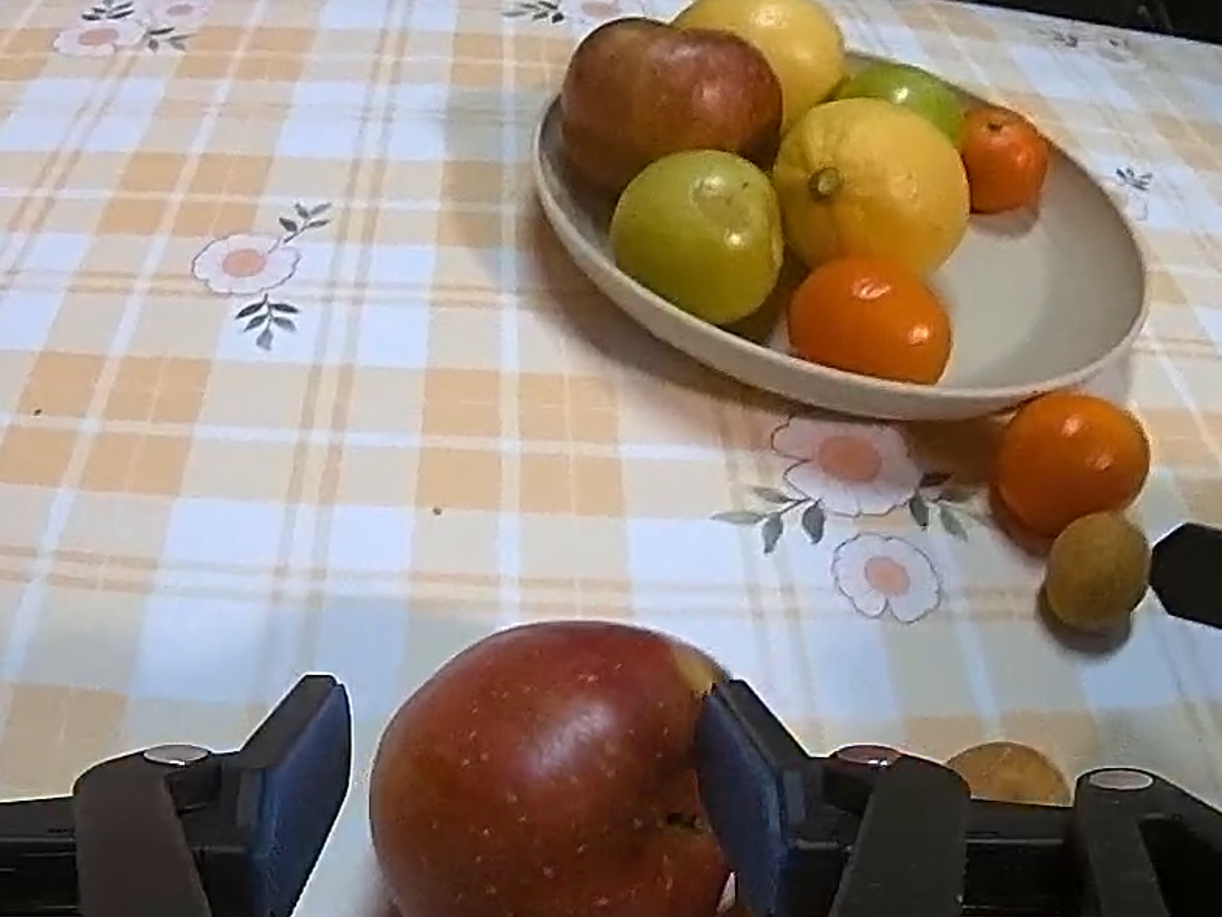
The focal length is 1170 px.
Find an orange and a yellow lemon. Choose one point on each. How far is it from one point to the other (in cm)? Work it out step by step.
Orange: at (864, 314), depth: about 28.3 cm
Yellow lemon: at (864, 174), depth: about 29.1 cm
Offset in the image plane: about 3.8 cm
Depth offset = 29.1 - 28.3 = 0.8 cm
Total distance = sqrt(offset in the image plane^2 + depth offset^2) = sqrt(3.8^2 + 0.8^2) = 3.9 cm
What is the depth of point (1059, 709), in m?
0.238
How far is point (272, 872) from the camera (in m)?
0.098
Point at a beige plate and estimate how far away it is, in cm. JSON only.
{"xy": [1045, 294], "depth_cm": 34.6}
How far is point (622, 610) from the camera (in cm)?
25.3
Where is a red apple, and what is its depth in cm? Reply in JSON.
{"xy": [537, 818], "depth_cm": 14.7}
